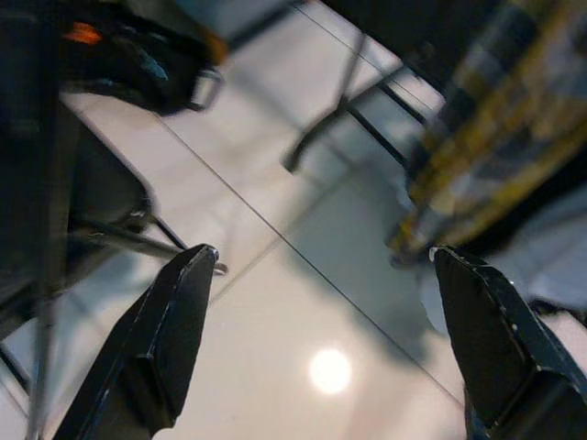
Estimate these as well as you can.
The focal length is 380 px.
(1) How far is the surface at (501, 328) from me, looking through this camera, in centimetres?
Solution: Around 7.5 cm.
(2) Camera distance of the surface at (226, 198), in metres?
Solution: Around 0.825 m.
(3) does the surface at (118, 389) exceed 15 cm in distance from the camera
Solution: Nope.
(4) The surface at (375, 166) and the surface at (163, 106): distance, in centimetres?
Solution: Around 52.6 cm.
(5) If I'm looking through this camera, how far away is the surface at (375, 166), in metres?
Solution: Around 0.904 m.
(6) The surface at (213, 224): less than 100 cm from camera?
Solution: Yep.
